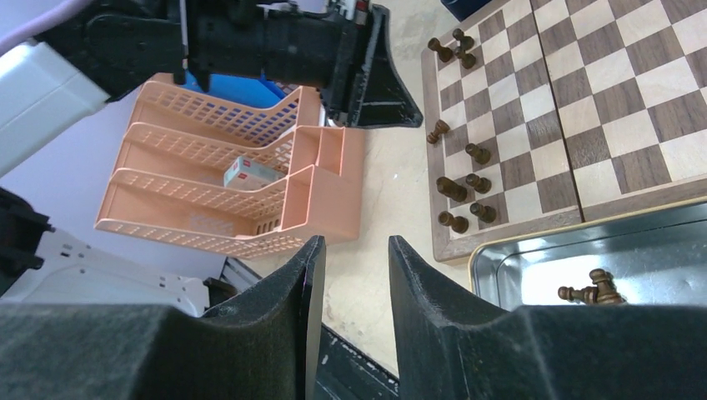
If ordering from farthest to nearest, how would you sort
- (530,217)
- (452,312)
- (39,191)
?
(39,191)
(530,217)
(452,312)

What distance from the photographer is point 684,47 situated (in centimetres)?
26.1

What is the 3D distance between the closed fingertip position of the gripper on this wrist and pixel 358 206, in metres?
0.372

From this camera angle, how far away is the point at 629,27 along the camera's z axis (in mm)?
292

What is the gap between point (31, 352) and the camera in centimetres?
3.2

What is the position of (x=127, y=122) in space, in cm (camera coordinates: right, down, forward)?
(-43.0, -15.5, 66.3)

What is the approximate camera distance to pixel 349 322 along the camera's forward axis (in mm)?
477

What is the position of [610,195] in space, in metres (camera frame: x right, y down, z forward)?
(0.188, -0.008, 0.269)

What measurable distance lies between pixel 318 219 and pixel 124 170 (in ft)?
1.067

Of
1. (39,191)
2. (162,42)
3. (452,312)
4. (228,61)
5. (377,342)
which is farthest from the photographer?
(39,191)

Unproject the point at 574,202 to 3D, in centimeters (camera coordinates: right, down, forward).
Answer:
(17.0, -0.3, 28.7)

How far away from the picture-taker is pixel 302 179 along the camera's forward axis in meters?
0.518

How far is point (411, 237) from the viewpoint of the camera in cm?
43.7

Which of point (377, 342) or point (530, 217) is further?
point (377, 342)

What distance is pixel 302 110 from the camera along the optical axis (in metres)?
0.566

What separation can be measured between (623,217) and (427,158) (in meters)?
0.214

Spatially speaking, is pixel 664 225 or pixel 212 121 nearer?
pixel 664 225

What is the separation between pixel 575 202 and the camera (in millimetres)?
286

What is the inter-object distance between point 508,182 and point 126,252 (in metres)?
0.697

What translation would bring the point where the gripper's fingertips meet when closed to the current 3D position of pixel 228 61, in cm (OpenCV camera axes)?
(-10.0, -12.6, 12.7)

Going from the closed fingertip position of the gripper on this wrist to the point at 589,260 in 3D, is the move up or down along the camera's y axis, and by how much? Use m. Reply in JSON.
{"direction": "down", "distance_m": 0.028}

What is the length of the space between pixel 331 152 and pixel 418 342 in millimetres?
484

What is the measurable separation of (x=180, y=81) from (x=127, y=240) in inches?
21.59

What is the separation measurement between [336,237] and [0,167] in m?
0.344

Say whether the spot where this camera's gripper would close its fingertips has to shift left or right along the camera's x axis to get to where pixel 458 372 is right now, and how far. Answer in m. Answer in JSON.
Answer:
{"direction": "right", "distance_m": 0.016}

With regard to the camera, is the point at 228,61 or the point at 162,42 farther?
the point at 228,61

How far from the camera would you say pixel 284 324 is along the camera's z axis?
0.068m
